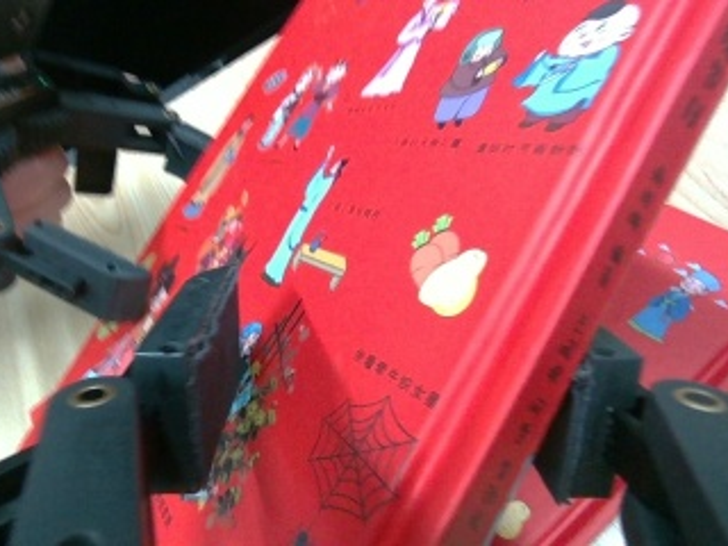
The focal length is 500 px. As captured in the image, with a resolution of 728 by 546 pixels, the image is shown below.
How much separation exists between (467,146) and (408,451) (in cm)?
4.5

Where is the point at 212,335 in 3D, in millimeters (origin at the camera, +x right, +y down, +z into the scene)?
(-23, 9, 72)

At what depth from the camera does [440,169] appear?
0.079 metres

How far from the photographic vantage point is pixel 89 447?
2.04 inches

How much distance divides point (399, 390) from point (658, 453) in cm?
3.1

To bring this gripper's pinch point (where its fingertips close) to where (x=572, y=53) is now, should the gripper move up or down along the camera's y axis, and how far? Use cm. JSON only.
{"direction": "up", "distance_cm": 3.7}

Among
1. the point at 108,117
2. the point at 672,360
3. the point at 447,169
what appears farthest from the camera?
the point at 108,117

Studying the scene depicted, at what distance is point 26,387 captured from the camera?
238 mm

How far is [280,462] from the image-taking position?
0.249 feet

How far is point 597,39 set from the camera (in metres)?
0.068

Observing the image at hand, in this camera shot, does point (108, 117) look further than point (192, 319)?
Yes

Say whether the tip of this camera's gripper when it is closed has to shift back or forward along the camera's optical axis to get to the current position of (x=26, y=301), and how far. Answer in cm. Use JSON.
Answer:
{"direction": "forward", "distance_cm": 15.9}

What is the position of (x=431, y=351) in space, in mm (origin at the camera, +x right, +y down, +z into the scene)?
(8, 10, 65)

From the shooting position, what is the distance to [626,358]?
0.068 metres

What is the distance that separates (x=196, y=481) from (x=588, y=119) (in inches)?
2.77

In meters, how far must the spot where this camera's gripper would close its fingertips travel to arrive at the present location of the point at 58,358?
0.210

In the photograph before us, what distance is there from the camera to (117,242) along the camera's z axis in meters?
0.284

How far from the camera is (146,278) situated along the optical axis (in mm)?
150

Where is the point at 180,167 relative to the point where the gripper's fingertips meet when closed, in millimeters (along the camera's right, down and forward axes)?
(-85, -56, 113)

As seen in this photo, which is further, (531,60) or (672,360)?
(672,360)

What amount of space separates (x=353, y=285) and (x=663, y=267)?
14.9cm

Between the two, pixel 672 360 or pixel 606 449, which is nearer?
pixel 606 449

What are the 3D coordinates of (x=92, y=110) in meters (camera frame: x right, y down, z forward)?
(-0.114, -0.069, 0.197)

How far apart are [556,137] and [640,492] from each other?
0.151 feet

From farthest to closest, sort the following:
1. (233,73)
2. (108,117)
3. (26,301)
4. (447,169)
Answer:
(233,73), (26,301), (108,117), (447,169)

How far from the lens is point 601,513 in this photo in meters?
0.161
